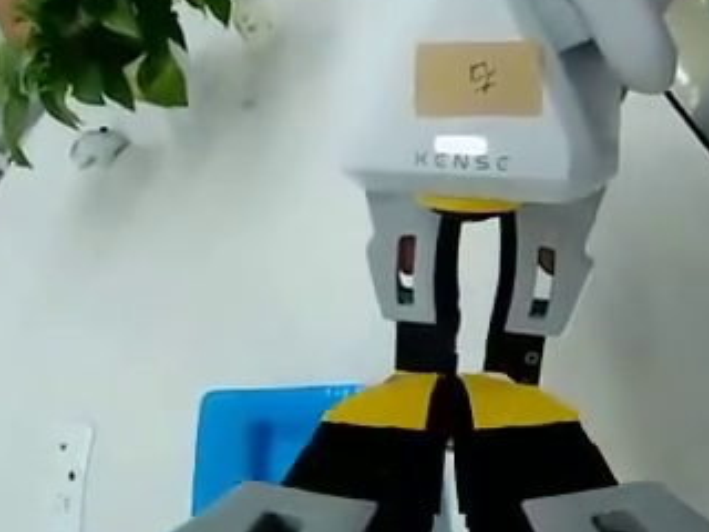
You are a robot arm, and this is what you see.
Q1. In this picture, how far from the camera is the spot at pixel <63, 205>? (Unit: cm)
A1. 61.5 cm.

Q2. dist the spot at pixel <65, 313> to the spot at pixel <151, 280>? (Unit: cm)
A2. 14.3 cm.

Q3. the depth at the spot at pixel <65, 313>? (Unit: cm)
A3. 47.2 cm.

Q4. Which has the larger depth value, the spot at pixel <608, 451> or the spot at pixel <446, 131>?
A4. The spot at pixel <608, 451>.

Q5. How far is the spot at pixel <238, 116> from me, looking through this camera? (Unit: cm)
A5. 56.6 cm.

